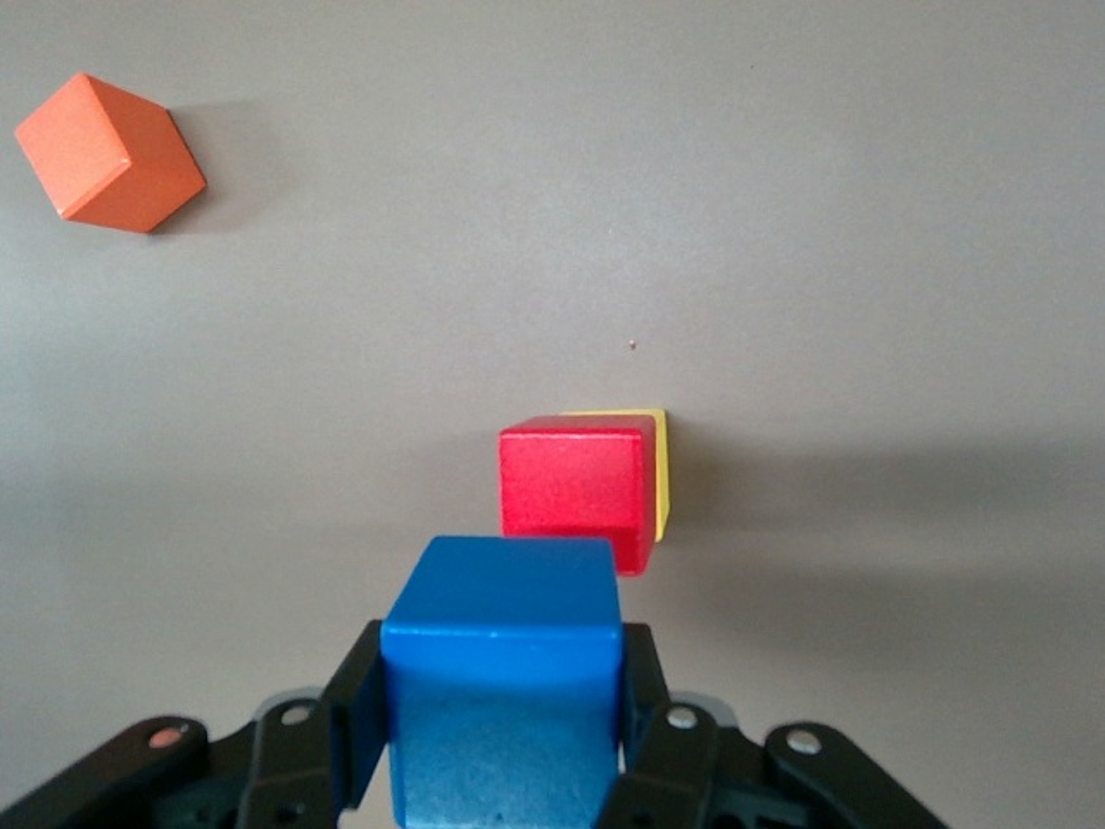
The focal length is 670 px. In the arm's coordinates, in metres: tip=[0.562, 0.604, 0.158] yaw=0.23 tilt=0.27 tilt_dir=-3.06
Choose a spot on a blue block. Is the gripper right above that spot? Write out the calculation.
Blue block: pixel (501, 638)
Going straight down, the gripper lands at: (512, 660)
Gap right in the image ≈ 0.006 m
Gap up in the image ≈ 0.016 m
Image right, in the arm's axes = (cos(yaw), sin(yaw)) = (cos(0.23), sin(0.23)) = (0.974, 0.228)
Image up, in the arm's axes = (-sin(yaw), cos(yaw)) = (-0.228, 0.974)
Move = gap right * image right + gap up * image up = 0.006 * (0.974, 0.228) + 0.016 * (-0.228, 0.974) = (0.002, 0.017) m
Goal = tip + move = (0.562, 0.604) + (0.002, 0.017) = (0.564, 0.621) m
Length of the move = sqrt(0.002^2 + 0.017^2) = 0.017 m
Lined up (within 0.02 m)? 0.017 < 0.02, so yes
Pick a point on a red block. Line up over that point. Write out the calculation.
Red block: pixel (577, 474)
Going straight down, the gripper lands at: (512, 660)
Gap right in the image ≈ 0.003 m
Gap up in the image ≈ 0.036 m
Image right, in the arm's axes = (cos(yaw), sin(yaw)) = (cos(0.23), sin(0.23)) = (0.974, 0.228)
Image up, in the arm's axes = (-sin(yaw), cos(yaw)) = (-0.228, 0.974)
Move = gap right * image right + gap up * image up = 0.003 * (0.974, 0.228) + 0.036 * (-0.228, 0.974) = (-0.005, 0.036) m
Goal = tip + move = (0.562, 0.604) + (-0.005, 0.036) = (0.557, 0.640) m
Length of the move = sqrt((-0.005)^2 + 0.036^2) = 0.036 m
Already lined up (within 0.02 m)? 0.036 >= 0.02, so no
